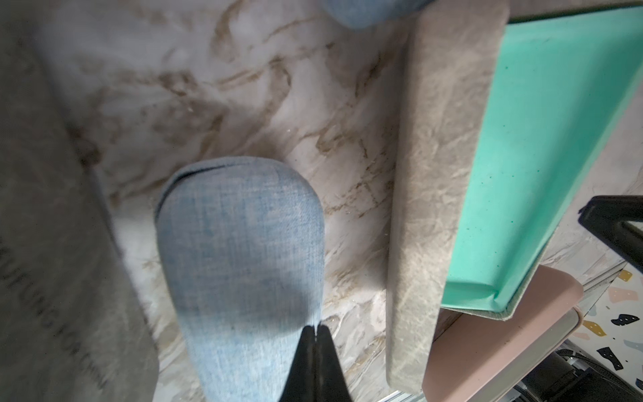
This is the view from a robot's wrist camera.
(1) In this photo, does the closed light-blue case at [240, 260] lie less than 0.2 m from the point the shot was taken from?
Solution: Yes.
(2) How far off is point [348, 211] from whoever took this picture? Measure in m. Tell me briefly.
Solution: Point [348, 211] appears at a camera distance of 0.130 m.
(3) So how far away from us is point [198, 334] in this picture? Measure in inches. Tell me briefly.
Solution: The distance between the lens and point [198, 334] is 3.3 in.
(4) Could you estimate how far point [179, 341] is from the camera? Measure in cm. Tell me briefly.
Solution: Measured from the camera, point [179, 341] is 12.7 cm away.
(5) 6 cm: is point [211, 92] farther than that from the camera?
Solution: Yes.
